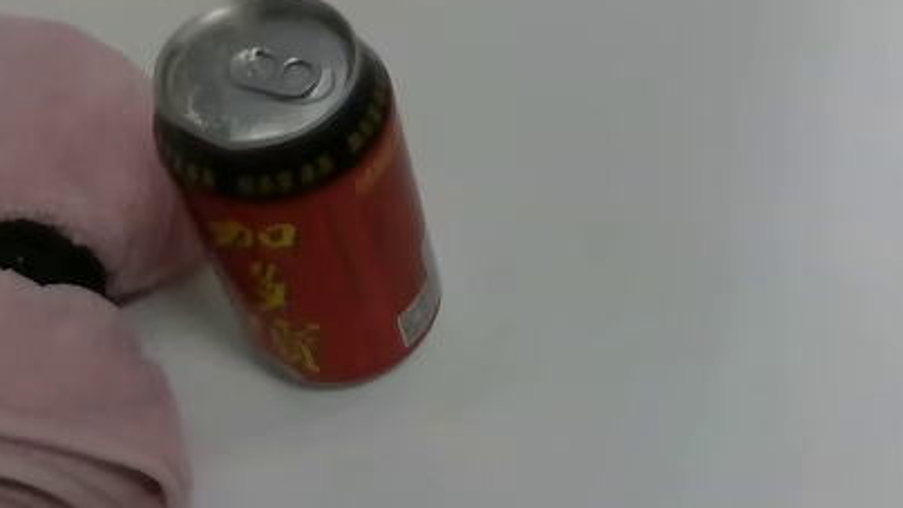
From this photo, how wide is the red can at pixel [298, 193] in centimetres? 5 cm
